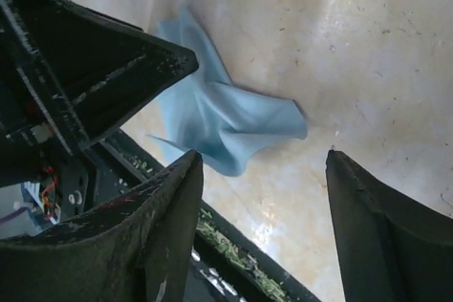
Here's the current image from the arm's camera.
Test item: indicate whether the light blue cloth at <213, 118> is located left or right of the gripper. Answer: Left, as far as I can tell.
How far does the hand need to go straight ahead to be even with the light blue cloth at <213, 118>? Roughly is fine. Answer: That'd be 6 centimetres.
